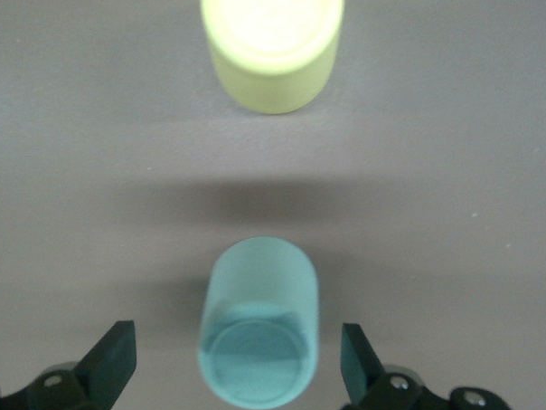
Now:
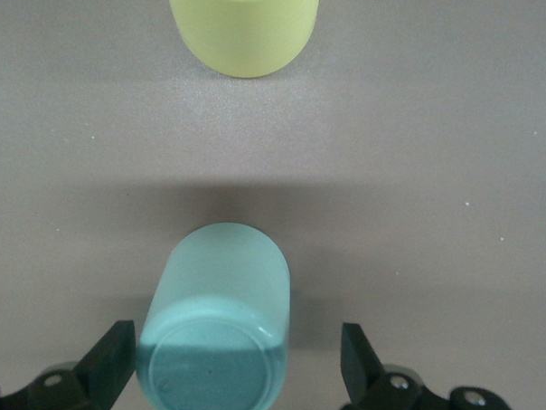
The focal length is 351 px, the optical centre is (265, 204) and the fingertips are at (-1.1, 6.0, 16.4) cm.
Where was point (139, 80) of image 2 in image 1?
[186, 119]
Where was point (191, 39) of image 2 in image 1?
[229, 88]
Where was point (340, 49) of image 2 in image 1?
[355, 86]
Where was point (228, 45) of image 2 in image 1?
[261, 97]
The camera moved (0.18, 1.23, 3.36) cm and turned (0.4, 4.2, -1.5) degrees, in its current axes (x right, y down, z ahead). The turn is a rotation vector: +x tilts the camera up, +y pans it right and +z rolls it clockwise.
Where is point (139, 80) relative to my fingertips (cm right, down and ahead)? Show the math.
In image 1: (186, 119)
Lens distortion: small
Corrected for the turn = (186, 119) rotated by (-0.4, -4.2, 1.5) degrees = (161, 118)
Parallax in y = 118 - 80 = 38 px
Pixels from centre = 118 - 204 = -86 px
Depth = (focal length · move down - pixels from centre · move ahead) / parallax = (351 · 1.23 - (-86) · 3.36) / 38 = (431.73 - (-288.96)) / 38 = 720.69 / 38 = 19.0 cm
Right of the camera = (x - centre x) · depth / focal length = (139 - 265) · 19.0 / 351 = -6.8 cm
Down from the camera = (y - centre y) · depth / focal length = (80 - 204) · 19.0 / 351 = -6.7 cm
Offset = (right, down, depth) - fingertips = (-6.8, -6.7, 19.0) - (-1.1, 6.0, 16.4) = (-5.7, -12.7, 2.6) cm
Would closing now pinch that exact spot? no
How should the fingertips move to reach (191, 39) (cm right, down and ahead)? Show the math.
In image 1: (229, 88)
Lens distortion: small
Corrected for the turn = (229, 88) rotated by (-0.4, -4.2, 1.5) degrees = (206, 88)
Parallax in y = 88 - 39 = 49 px
Pixels from centre = 88 - 204 = -116 px
Depth = (focal length · move down - pixels from centre · move ahead) / parallax = (351 · 1.23 - (-116) · 3.36) / 49 = (431.73 - (-389.76)) / 49 = 821.49 / 49 = 16.8 cm
Right of the camera = (x - centre x) · depth / focal length = (191 - 265) · 16.8 / 351 = -3.5 cm
Down from the camera = (y - centre y) · depth / focal length = (39 - 204) · 16.8 / 351 = -7.9 cm
Offset = (right, down, depth) - fingertips = (-3.5, -7.9, 16.8) - (-1.1, 6.0, 16.4) = (-2.4, -13.9, 0.4) cm
Would closing now pinch that exact spot? no
